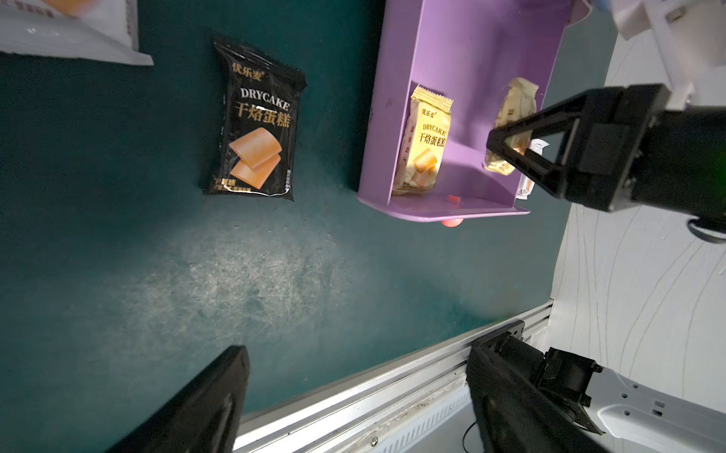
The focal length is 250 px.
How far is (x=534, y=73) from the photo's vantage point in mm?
268

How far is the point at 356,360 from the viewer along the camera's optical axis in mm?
250

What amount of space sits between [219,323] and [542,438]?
171 mm

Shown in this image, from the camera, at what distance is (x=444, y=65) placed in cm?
23.3

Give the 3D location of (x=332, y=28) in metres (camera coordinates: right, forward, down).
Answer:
(-0.018, 0.168, -0.120)

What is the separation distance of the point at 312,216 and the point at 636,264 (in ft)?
2.408

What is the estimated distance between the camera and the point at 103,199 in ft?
0.395

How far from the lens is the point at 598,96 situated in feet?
0.549

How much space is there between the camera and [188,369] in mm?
159

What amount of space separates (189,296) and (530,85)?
297 mm

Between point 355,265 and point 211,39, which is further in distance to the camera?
point 355,265

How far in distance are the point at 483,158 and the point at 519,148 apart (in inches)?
3.53

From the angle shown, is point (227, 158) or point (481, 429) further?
point (227, 158)

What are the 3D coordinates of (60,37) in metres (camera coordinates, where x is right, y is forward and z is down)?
(-0.117, 0.099, -0.068)

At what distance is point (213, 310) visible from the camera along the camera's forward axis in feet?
0.527

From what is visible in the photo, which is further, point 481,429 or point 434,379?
point 434,379

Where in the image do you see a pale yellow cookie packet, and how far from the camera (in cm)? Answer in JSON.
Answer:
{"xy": [515, 110], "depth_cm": 21.4}

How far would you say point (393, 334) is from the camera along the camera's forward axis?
0.277 m
